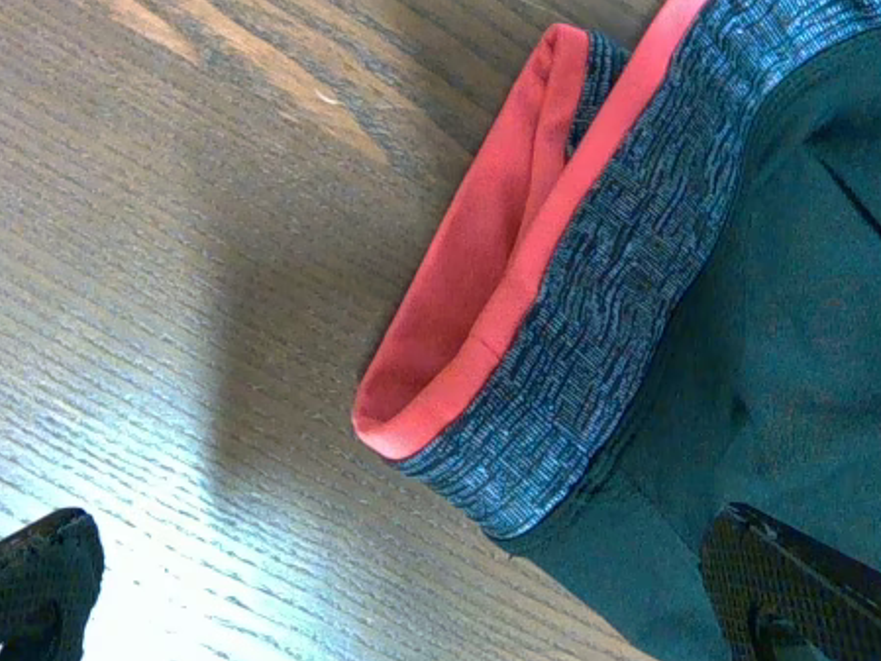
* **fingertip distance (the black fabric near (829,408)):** 17 cm
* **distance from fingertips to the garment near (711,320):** 14 cm
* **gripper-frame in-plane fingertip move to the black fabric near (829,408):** right: 13 cm, down: 4 cm
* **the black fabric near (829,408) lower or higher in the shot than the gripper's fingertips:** higher
